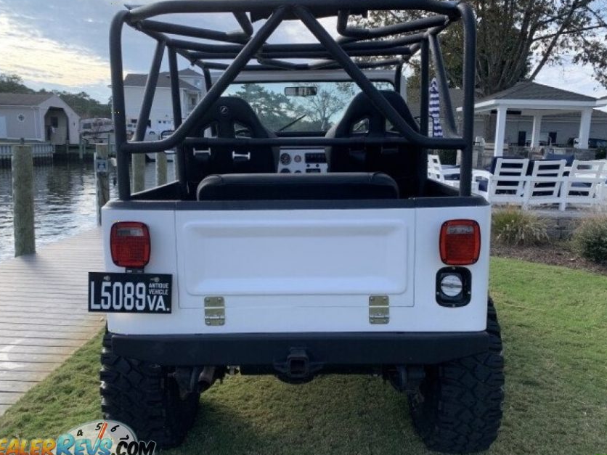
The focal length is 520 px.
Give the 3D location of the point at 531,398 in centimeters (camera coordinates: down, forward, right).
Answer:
(109, 330, 145)

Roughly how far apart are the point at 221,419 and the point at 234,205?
1.49 meters

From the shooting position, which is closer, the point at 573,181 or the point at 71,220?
the point at 573,181

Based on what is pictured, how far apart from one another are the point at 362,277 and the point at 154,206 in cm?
93

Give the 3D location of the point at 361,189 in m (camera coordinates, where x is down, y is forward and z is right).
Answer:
(-0.17, 2.33, 0.26)

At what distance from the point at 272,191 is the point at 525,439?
1.94 meters

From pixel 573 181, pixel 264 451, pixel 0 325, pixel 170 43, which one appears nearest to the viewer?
pixel 264 451

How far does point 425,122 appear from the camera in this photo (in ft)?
12.4

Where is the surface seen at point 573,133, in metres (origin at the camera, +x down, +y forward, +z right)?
(-6.92, 37.97, 19.79)

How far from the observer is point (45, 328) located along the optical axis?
455 centimetres

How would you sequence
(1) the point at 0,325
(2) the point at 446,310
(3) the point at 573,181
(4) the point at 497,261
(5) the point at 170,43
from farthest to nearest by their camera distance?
(3) the point at 573,181 → (4) the point at 497,261 → (1) the point at 0,325 → (5) the point at 170,43 → (2) the point at 446,310

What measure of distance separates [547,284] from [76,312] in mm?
5006

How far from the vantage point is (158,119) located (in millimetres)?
36788

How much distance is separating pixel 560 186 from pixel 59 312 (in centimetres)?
860

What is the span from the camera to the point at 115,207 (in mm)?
2232

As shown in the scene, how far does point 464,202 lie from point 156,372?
1.60 meters

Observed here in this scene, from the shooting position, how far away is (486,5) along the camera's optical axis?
2278 centimetres

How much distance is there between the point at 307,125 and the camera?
16.0 feet

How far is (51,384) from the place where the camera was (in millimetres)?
3457

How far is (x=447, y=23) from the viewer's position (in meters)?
2.58

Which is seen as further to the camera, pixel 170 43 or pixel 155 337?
pixel 170 43

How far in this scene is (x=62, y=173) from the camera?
90.8 feet

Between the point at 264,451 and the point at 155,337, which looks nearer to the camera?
the point at 155,337
